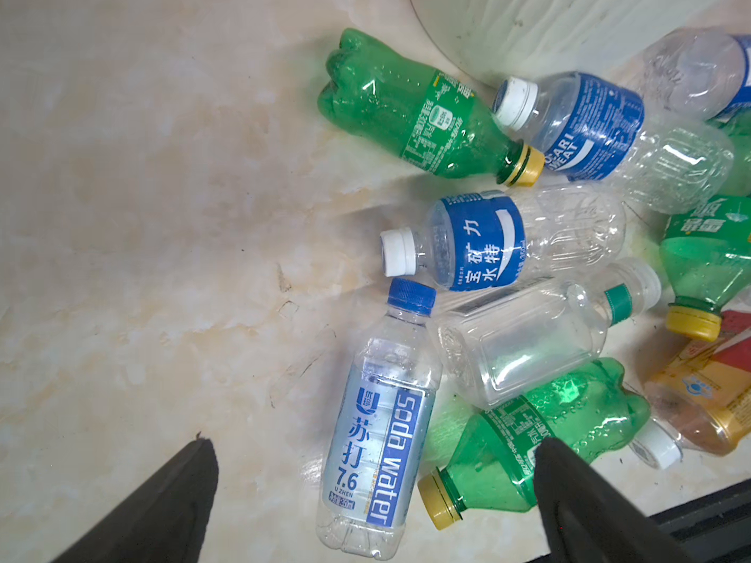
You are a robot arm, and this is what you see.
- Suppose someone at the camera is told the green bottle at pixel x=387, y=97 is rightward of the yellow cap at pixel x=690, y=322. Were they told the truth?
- no
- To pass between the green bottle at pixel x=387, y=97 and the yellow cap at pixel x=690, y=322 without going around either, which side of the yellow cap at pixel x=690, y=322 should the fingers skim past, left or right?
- left
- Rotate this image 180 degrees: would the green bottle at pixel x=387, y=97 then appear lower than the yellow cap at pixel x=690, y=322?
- yes
